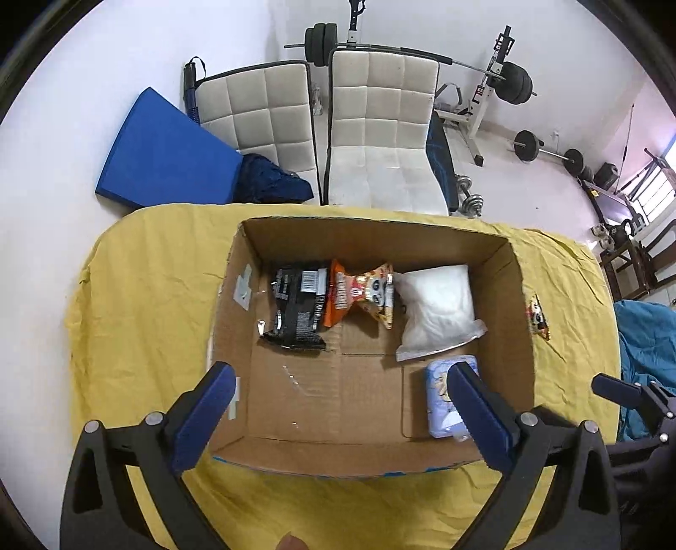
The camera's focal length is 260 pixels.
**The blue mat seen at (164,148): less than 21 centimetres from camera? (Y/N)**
N.

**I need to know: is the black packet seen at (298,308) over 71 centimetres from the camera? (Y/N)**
N.

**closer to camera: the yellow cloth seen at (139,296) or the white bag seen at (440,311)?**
The nearer to the camera, of the yellow cloth seen at (139,296) and the white bag seen at (440,311), is the white bag.

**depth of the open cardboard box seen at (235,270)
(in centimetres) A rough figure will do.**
Looking through the camera, the open cardboard box seen at (235,270) is about 27 centimetres away.

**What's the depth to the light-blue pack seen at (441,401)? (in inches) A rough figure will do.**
The z-distance from the camera to the light-blue pack seen at (441,401) is 10 inches.

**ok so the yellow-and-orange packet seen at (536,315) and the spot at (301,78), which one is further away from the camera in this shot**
Out of the yellow-and-orange packet seen at (536,315) and the spot at (301,78), the one further from the camera is the spot at (301,78).

